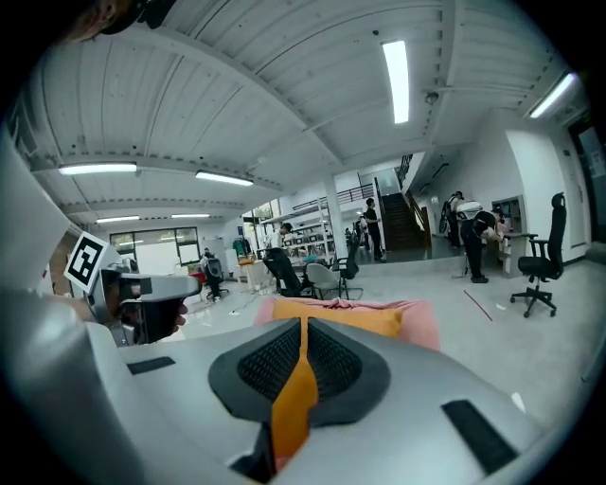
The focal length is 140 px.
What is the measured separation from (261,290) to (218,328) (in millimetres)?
1582

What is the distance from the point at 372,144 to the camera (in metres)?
2.438

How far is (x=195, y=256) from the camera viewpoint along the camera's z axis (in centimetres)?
480.3

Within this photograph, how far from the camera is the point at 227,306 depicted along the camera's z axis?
8.939 feet

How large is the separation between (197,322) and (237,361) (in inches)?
121.96

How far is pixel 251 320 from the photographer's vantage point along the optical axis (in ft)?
7.033

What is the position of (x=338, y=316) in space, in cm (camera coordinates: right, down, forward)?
(9.8, 19.7, 36.8)

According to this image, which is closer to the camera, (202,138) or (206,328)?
(202,138)

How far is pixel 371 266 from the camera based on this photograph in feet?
10.336

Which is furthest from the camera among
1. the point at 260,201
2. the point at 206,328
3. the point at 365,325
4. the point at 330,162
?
the point at 260,201

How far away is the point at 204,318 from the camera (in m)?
2.244

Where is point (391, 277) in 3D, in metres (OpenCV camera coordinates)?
(1.944, 0.682, 2.824)

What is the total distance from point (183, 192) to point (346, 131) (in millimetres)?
3899

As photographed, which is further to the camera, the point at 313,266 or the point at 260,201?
the point at 260,201

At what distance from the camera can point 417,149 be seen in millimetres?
2146

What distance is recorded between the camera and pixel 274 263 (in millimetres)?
1944

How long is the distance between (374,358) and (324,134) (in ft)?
9.330
